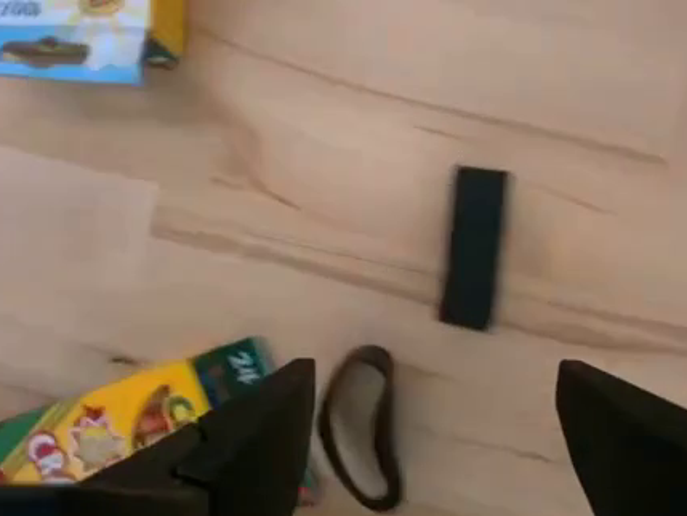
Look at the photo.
Question: If this image were projected onto a thin screen and watched from in front of the screen, would the looped black clip at [364, 423] appear to the left or right of the straight black clip at [476, 247]?
Answer: Left.

Question: If the picture were mirrored vertically, on which side of the looped black clip at [364, 423] would the straight black clip at [476, 247] show up, left or right?
Answer: Right.

